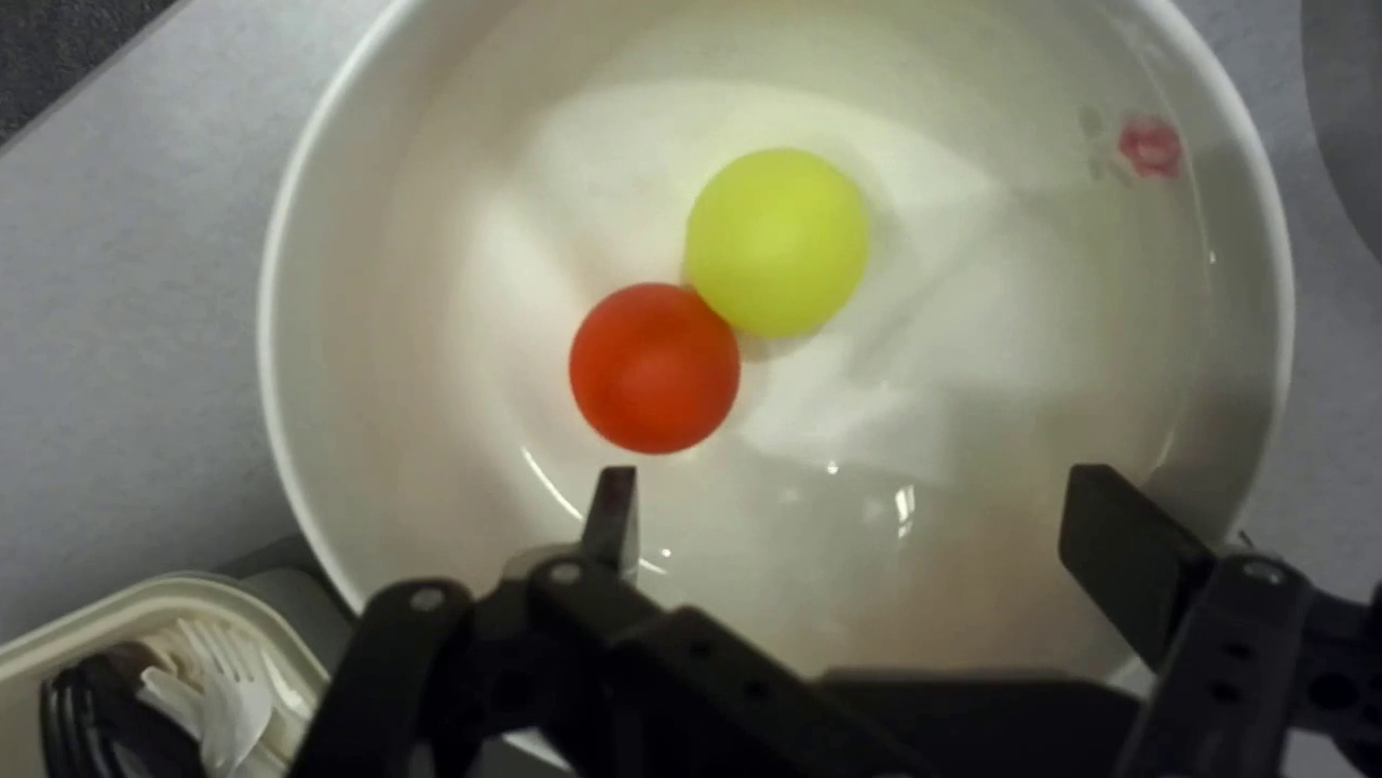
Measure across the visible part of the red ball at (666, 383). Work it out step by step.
Real size ≈ 4.0 cm
Edges: (593, 310), (714, 431)
Apparent size = √((714 − 593)² + (431 − 310)²) = 171 px
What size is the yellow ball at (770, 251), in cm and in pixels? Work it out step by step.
Real size ≈ 4.1 cm
Edges: (725, 320), (830, 163)
Apparent size = √((830 − 725)² + (320 − 163)²) = 189 px
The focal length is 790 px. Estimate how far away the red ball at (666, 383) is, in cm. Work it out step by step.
Distance = focal length × real size / apparent size = 790 × 4.0 / 171 = 18.5 cm
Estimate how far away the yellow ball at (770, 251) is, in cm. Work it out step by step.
Distance = focal length × real size / apparent size = 790 × 4.1 / 189 = 17.1 cm
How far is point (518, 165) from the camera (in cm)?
18.2
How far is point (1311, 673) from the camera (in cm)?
11.2
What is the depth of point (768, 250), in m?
0.169
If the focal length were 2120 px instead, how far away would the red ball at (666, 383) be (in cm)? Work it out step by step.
Distance = focal length × real size / apparent size = 2120 × 4.0 / 171 = 49.6 cm
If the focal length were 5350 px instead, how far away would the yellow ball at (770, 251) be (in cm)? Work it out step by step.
Distance = focal length × real size / apparent size = 5350 × 4.1 / 189 = 116.1 cm
